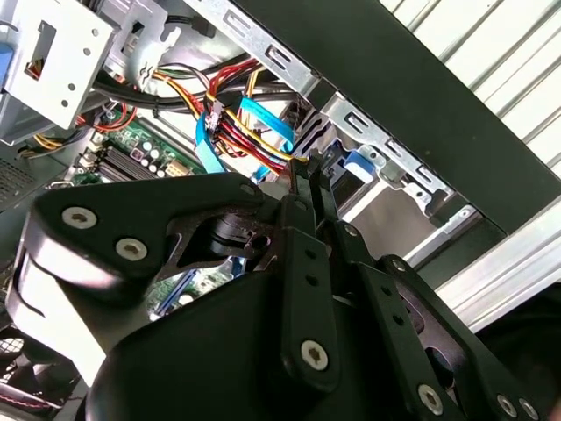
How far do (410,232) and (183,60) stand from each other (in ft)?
0.791

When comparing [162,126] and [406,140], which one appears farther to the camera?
[162,126]

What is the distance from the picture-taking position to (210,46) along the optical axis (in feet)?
0.995

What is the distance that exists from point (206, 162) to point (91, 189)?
0.083 meters

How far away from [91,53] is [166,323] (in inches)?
5.93

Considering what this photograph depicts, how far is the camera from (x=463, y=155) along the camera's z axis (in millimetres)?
165

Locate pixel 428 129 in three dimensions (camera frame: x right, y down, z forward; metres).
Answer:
(0.069, -0.037, 0.159)

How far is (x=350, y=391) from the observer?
69 millimetres

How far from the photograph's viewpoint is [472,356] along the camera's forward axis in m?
0.092

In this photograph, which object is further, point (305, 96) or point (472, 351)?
point (305, 96)

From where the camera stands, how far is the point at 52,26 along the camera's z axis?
6.25 inches

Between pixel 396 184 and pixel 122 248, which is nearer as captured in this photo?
pixel 122 248

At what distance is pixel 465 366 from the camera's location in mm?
92

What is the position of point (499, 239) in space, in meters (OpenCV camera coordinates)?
(0.118, 0.016, 0.185)

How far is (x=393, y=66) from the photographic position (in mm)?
147

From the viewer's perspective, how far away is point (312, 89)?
15.8cm

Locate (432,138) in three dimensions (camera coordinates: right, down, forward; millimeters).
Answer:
(72, -33, 161)

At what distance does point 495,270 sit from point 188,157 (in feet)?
1.228

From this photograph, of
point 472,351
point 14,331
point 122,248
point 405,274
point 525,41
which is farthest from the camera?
point 14,331

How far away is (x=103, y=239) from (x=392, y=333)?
0.066 meters

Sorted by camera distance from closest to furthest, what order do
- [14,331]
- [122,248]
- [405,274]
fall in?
[122,248] → [405,274] → [14,331]

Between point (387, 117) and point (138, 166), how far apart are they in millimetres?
261

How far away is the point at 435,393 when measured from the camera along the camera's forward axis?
0.225 ft
